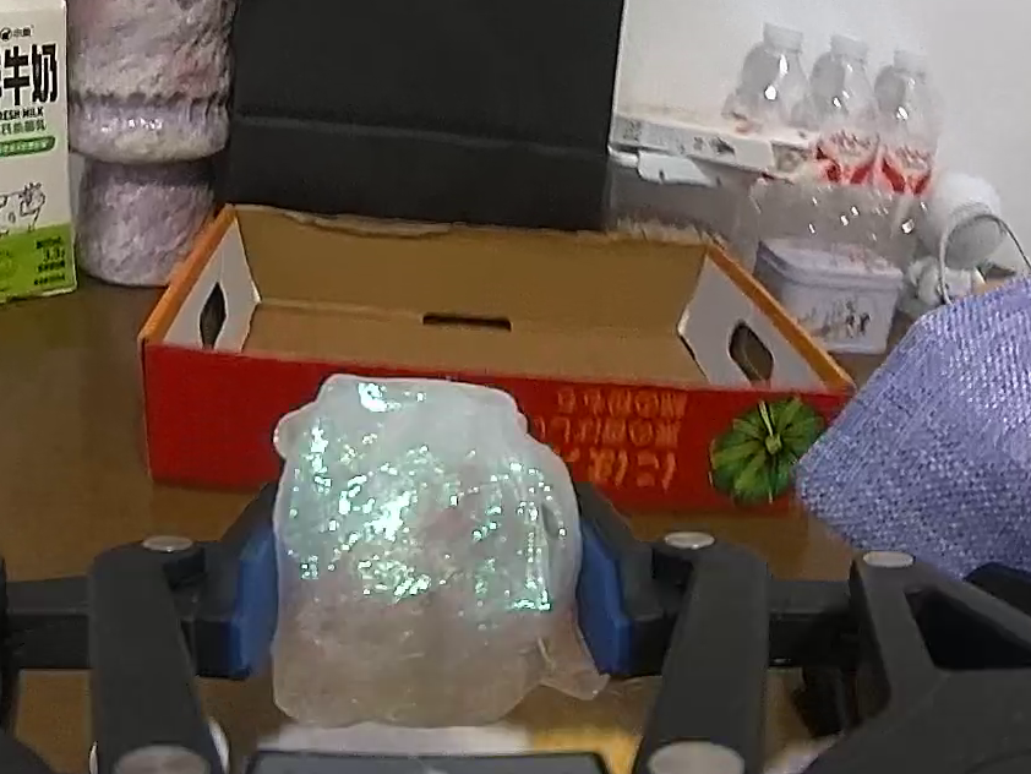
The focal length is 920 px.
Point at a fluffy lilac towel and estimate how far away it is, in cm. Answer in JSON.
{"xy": [989, 443], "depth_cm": 16.3}
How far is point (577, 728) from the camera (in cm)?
27.7
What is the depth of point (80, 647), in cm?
9.4
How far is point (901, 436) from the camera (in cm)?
18.2
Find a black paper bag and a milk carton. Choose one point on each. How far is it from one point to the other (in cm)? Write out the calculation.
Black paper bag: at (425, 39), depth ≈ 58.8 cm
Milk carton: at (4, 23), depth ≈ 52.8 cm
Gap in the image plane ≈ 27.1 cm
Depth gap = 58.8 - 52.8 = 6.0 cm
Straight-line distance = √(gap in the image plane² + depth gap²) = √(27.1² + 6.0²) = 27.8 cm
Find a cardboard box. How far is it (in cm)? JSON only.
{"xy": [650, 338], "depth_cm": 62.2}
